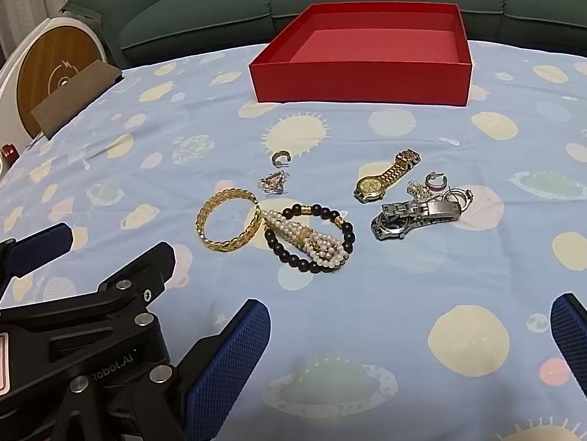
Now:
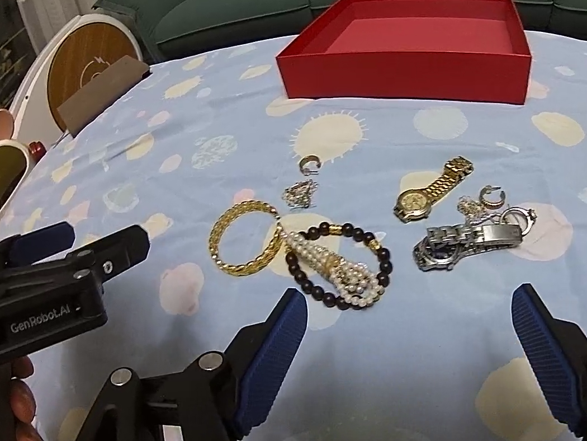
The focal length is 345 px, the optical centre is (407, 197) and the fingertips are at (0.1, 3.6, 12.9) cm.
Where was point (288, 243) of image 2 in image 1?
[267, 220]
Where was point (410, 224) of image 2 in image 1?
[368, 204]
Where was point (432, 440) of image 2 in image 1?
[394, 374]
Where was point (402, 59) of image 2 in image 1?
[358, 68]
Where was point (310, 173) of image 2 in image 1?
[282, 166]
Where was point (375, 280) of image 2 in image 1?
[341, 247]
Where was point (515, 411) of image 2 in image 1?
[464, 348]
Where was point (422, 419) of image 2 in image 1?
[385, 357]
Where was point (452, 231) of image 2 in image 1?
[402, 206]
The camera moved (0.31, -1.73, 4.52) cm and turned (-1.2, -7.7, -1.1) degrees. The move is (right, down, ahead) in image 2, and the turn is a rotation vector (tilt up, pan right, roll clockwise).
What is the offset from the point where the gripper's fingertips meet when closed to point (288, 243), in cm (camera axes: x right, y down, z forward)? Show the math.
Match in image 1: (267, 220)
Lens distortion: small
Corrected for the turn = (267, 220) rotated by (1.2, 7.7, 1.1) degrees = (318, 210)
Disparity in y = 210 − 243 = -33 px
Pixels from centre = 210 − 197 = 13 px
Depth = (focal length × move down − pixels from centre × move ahead) ÷ disparity = (345 × (-1.73) − 13 × 4.52) ÷ (-33) = (-596.85 − 58.76) ÷ (-33) = -655.61 ÷ (-33) = 19.9 cm
Right of the camera ≈ -7.2 cm
Down from the camera ≈ 2.8 cm
From the fingertips = (right, down, depth) − fingertips = (-7.2, 2.8, 19.9) − (0.1, 3.6, 12.9) = (-7.3, -0.8, 7.0) cm
Between the fingers? no
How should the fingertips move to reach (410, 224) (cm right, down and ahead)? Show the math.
Match in image 1: (368, 204)
Lens distortion: small
Corrected for the turn = (368, 204) rotated by (1.2, 7.7, 1.1) degrees = (414, 196)
Disparity in y = 196 − 224 = -28 px
Pixels from centre = 196 − 197 = -1 px
Depth = (focal length × move down − pixels from centre × move ahead) ÷ disparity = (345 × (-1.73) − (-1) × 4.52) ÷ (-28) = (-596.85 − (-4.52)) ÷ (-28) = -592.33 ÷ (-28) = 21.2 cm
Right of the camera = (x − centre x) × depth ÷ focal length = (410 − 407) × 21.2 ÷ 345 = 0.2 cm
Down from the camera = (y − centre y) × depth ÷ focal length = (224 − 197) × 21.2 ÷ 345 = 1.7 cm
From the fingertips = (right, down, depth) − fingertips = (0.2, 1.7, 21.2) − (0.1, 3.6, 12.9) = (0.1, -1.9, 8.3) cm
Between the fingers? no
